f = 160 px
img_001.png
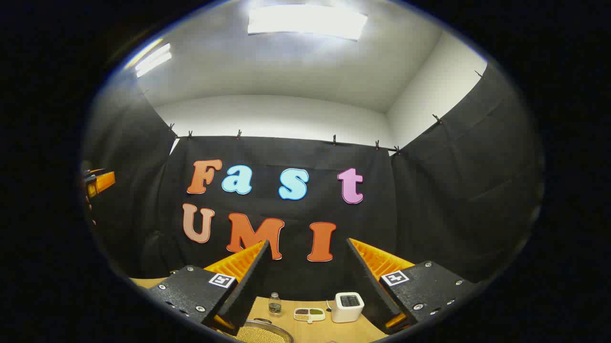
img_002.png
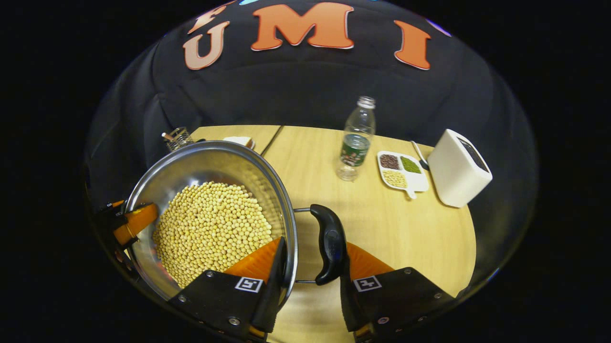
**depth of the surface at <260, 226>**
176 millimetres

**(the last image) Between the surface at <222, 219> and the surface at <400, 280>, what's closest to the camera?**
The surface at <400, 280>

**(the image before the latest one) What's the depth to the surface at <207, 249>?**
765 millimetres

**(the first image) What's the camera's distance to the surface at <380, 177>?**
1082 millimetres

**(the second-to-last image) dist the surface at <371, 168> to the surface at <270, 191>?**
773 millimetres

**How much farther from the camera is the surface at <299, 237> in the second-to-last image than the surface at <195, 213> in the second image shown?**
712 millimetres

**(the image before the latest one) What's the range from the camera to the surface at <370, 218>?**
974 millimetres

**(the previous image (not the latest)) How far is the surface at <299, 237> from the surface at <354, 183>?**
561 millimetres

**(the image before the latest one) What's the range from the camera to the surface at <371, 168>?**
1130 millimetres

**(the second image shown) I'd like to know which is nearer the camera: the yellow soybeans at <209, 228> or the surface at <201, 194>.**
The yellow soybeans at <209, 228>

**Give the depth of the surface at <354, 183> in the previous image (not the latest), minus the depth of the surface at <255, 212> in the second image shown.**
870 millimetres

